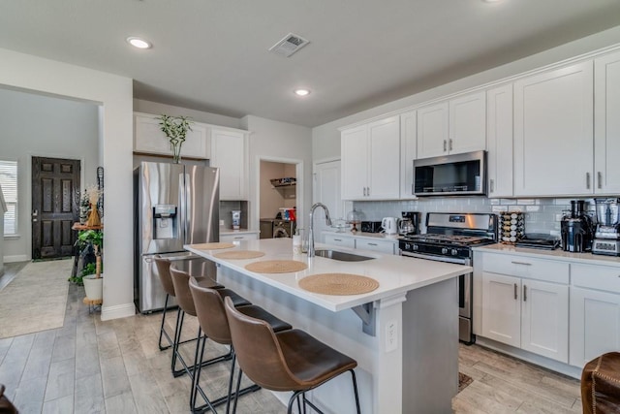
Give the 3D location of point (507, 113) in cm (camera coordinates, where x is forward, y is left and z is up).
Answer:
(283, -183, 86)

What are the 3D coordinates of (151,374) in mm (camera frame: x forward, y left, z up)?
(2307, 1198, -1268)

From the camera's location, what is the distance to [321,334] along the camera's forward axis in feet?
5.71

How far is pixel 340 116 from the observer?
5.04 meters

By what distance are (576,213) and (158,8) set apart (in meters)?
3.71

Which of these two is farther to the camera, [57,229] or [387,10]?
[57,229]

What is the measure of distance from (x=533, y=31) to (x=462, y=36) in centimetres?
56

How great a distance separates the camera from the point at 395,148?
3.83 m

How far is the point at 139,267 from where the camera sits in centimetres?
359

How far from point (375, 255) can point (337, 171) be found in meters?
3.23

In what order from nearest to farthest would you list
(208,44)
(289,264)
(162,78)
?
(289,264)
(208,44)
(162,78)

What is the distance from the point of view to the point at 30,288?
15.0ft

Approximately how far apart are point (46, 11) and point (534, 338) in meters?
4.52

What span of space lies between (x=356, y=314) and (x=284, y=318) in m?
0.81

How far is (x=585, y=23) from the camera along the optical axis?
245 cm

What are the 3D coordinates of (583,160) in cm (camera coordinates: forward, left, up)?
(241, -216, 37)

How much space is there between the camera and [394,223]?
159 inches

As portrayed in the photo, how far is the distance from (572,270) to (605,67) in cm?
154

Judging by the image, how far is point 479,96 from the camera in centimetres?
304

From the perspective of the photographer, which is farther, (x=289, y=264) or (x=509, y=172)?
(x=509, y=172)

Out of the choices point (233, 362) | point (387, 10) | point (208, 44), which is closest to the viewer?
point (233, 362)

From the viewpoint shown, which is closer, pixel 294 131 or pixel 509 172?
pixel 509 172

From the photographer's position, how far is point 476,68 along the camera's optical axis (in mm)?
3242
